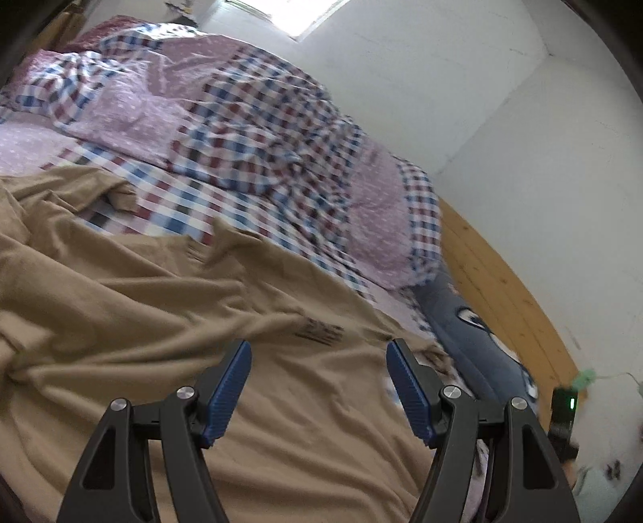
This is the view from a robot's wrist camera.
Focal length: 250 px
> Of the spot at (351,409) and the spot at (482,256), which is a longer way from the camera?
The spot at (482,256).
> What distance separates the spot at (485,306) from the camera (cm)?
90.9 centimetres.
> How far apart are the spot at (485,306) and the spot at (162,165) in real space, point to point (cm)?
120.9 centimetres.
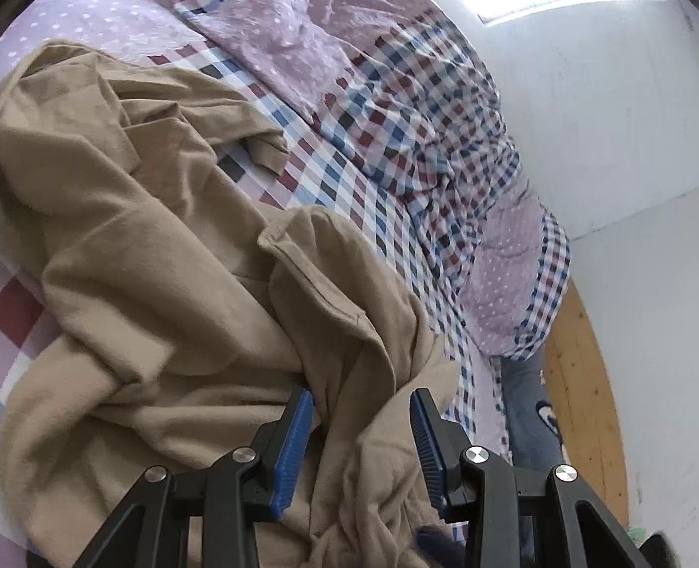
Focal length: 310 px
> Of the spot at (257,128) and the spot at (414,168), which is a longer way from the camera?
The spot at (414,168).
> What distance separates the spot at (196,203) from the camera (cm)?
16.6 centimetres.
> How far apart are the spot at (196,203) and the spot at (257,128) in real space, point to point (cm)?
10.7 centimetres.
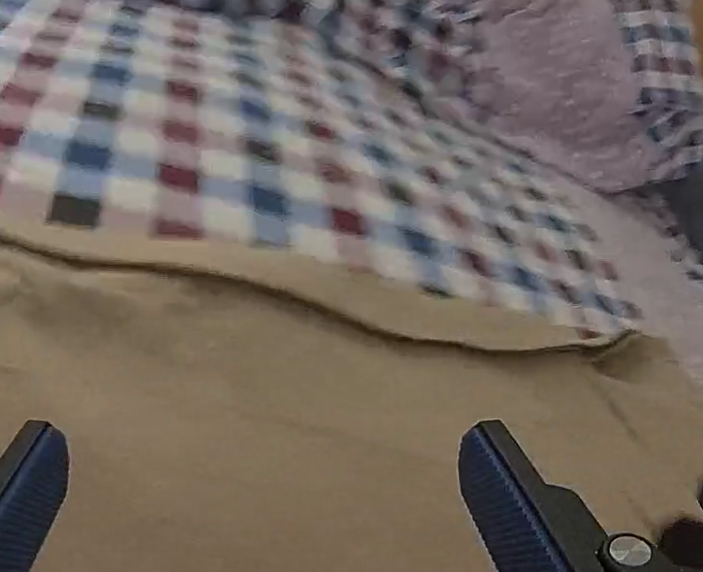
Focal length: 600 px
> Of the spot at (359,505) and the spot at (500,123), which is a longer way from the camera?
The spot at (500,123).
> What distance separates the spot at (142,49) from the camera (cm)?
39.9 centimetres.
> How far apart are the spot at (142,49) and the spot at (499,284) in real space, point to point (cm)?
30.5 centimetres.
